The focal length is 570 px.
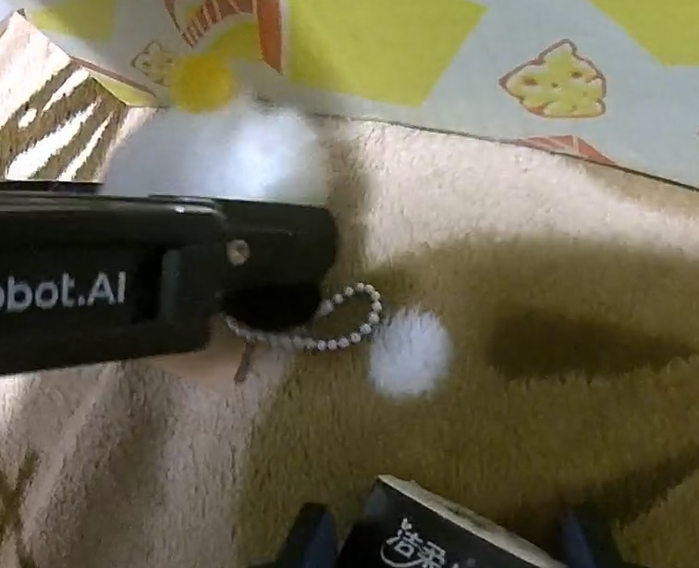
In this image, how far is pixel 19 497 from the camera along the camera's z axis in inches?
7.03

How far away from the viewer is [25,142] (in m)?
0.25

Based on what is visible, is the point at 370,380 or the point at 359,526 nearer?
the point at 359,526

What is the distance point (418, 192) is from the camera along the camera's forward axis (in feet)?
0.52

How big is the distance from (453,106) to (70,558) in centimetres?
18.3

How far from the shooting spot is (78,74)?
0.26 m

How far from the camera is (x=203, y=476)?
0.496ft

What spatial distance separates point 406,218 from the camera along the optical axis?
6.17 inches

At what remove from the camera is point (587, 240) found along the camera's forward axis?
136 mm

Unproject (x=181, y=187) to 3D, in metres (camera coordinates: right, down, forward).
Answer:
(-0.059, -0.035, 0.194)

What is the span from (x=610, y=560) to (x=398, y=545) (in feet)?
0.13

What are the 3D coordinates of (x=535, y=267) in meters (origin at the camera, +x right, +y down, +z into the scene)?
(0.046, -0.005, 0.138)

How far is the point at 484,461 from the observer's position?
125 millimetres

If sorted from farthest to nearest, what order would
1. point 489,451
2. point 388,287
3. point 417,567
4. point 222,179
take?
point 222,179
point 388,287
point 489,451
point 417,567

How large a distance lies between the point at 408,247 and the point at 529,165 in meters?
0.04

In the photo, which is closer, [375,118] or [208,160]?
[375,118]

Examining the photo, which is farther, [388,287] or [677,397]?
[388,287]

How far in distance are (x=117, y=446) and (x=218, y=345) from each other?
0.05m

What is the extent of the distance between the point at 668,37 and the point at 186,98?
166 mm

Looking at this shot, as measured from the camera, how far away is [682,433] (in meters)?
0.11

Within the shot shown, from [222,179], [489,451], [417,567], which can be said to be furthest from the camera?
[222,179]

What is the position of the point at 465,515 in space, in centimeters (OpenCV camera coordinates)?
(2.3, 4.7, 10.8)
